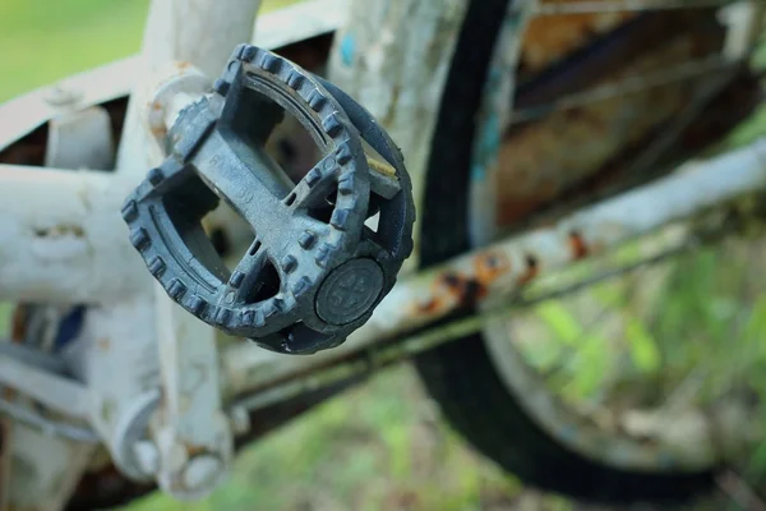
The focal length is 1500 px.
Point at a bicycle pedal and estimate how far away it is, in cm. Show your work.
Position in the image: (284, 213)
Endpoints: (220, 78), (337, 344)
Size in the image = √((337 - 220)² + (344 - 78)²) = 291 px
Real size ≈ 9.9 cm
Depth = focal length × real size / size in the image = 1500 × 9.9 / 291 = 51.0 cm
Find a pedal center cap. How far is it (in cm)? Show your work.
Position in the image: (350, 291)
Endpoints: (322, 318), (377, 265)
Size in the image = √((377 - 322)² + (318 - 265)²) = 76 px
Real size ≈ 2.6 cm
Depth = focal length × real size / size in the image = 1500 × 2.6 / 76 = 51.3 cm
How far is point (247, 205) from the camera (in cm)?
51.9
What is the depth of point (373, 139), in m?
0.52
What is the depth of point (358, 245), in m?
0.50
